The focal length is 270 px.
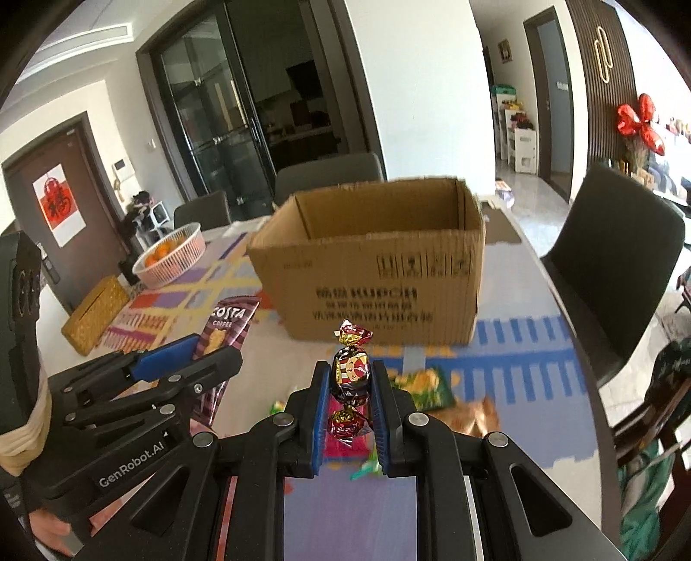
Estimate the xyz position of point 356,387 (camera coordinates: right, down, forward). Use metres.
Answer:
(0.003, 0.036, 0.103)

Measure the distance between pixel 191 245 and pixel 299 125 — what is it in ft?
11.004

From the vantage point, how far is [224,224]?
855 mm

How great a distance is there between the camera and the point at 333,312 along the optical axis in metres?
0.286

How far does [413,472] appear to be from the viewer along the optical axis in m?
0.061

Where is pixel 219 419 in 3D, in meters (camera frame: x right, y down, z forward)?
(-0.159, 0.150, 0.274)

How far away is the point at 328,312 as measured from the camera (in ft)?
0.947

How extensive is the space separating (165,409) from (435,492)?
0.091 meters

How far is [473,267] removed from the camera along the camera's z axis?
0.671 feet

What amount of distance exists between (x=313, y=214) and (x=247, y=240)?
369mm

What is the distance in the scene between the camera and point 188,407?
95 millimetres

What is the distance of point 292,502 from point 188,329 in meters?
0.362

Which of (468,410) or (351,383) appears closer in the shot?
(351,383)

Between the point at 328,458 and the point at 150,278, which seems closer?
the point at 328,458

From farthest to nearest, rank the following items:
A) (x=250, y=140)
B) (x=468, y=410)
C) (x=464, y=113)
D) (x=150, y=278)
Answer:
(x=250, y=140) > (x=464, y=113) > (x=150, y=278) > (x=468, y=410)

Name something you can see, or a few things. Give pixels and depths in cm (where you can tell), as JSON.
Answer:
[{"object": "dark twist-wrapped candy", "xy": [351, 373], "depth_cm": 10.6}, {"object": "green packet", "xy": [426, 384], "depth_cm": 25.0}, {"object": "yellow woven box", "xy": [93, 315]}]

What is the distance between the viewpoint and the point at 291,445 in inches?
2.60

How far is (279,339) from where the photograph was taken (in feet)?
1.174
